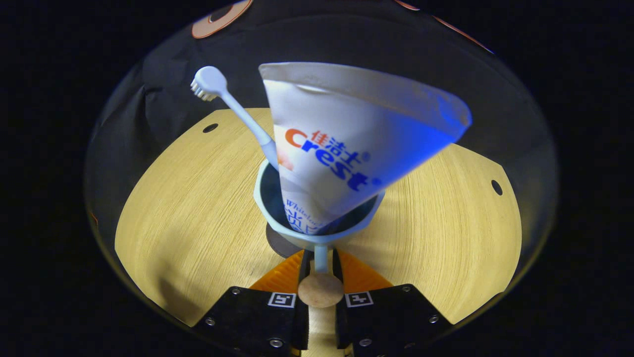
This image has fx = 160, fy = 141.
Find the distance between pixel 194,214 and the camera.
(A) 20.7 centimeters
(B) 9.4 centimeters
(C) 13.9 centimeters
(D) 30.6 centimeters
A
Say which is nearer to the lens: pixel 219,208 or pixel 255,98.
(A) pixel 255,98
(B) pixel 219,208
B
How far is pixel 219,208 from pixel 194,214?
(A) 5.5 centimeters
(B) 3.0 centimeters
A
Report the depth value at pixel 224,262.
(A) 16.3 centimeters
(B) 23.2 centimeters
A
